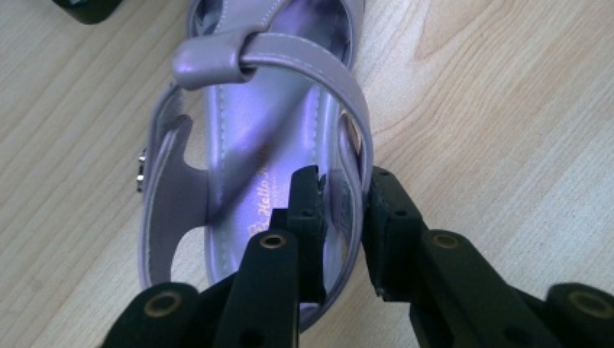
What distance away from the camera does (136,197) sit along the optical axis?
0.142 m

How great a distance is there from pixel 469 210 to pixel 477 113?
4.1 centimetres

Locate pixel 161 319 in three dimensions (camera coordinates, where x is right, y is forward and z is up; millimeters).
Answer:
(-25, 53, -24)

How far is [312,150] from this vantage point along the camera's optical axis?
120 mm

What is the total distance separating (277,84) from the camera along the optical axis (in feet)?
0.404

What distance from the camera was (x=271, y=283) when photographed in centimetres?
5.9

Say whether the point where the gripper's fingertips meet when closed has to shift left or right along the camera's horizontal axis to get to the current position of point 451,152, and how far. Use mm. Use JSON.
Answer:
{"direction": "right", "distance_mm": 51}

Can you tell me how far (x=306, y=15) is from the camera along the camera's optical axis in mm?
123

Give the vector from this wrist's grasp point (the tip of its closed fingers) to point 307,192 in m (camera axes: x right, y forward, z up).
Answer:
(-0.009, -0.026, 0.003)

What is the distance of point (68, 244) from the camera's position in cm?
14.2

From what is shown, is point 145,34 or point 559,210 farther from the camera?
point 145,34

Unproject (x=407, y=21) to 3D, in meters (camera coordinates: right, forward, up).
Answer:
(0.045, 0.139, 0.068)

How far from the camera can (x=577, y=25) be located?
0.437ft

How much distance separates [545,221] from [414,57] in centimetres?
8.6

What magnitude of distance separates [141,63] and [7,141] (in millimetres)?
74

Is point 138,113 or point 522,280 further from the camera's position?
point 138,113

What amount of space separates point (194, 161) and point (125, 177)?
0.129ft

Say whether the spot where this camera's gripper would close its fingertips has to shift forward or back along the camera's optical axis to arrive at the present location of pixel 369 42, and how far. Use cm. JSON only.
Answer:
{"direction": "forward", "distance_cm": 2.6}

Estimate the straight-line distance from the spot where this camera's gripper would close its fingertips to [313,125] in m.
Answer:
0.028

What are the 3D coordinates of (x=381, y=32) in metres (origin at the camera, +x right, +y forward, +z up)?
(0.033, 0.140, 0.063)

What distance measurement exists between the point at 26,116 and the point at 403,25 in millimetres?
182

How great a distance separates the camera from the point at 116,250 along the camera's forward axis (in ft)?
0.459

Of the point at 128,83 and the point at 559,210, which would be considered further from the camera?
the point at 128,83

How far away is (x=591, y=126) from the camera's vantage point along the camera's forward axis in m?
0.128

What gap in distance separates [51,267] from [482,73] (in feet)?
0.689
